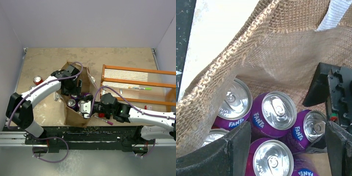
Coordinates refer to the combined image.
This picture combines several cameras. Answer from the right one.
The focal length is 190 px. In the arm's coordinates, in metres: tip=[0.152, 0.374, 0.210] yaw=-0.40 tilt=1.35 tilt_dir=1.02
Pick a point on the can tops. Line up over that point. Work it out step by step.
Can tops: pixel (271, 163)
Where the gripper would land: (220, 157)
Error right in the picture ≈ 0.033 m
Error up in the picture ≈ -0.019 m
Picture right, in the arm's axes = (cos(yaw), sin(yaw)) = (cos(-0.40), sin(-0.40)) = (0.921, -0.389)
Picture up, in the arm's axes = (-sin(yaw), cos(yaw)) = (0.389, 0.921)
Move = error right × picture right + error up × picture up = 0.033 × (0.921, -0.389) + (-0.019) × (0.389, 0.921) = (0.023, -0.030) m
Goal = tip + move = (0.152, 0.374) + (0.023, -0.030) = (0.175, 0.344) m
Length of the move = √(0.023² + (-0.030)²) = 0.038 m
Lined up to begin with (within 0.02 m)? 0.038 ≥ 0.02, so no
